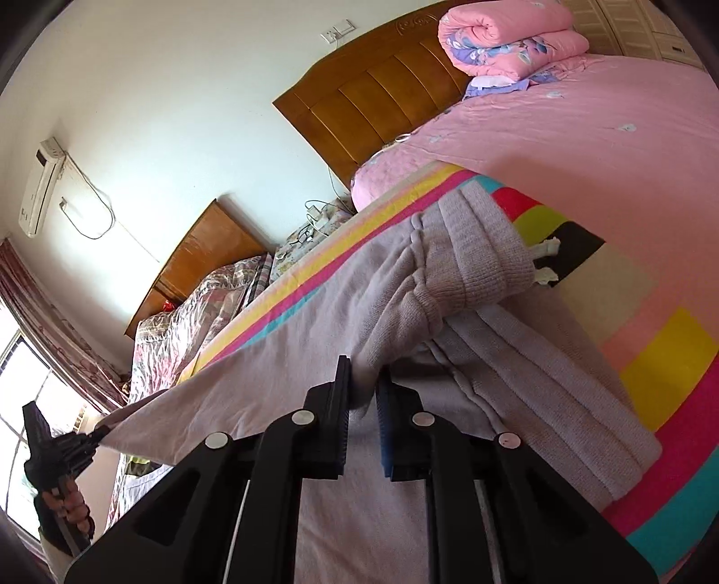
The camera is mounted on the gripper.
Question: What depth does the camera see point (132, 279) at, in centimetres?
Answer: 156.0 centimetres.

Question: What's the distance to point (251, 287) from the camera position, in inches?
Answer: 52.4 inches.

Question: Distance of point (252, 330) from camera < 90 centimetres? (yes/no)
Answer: Yes.

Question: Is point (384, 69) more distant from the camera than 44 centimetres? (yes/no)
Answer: Yes.

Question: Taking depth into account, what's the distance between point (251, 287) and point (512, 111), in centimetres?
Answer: 136.6 centimetres.

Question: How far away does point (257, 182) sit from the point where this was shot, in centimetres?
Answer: 141.2 centimetres.

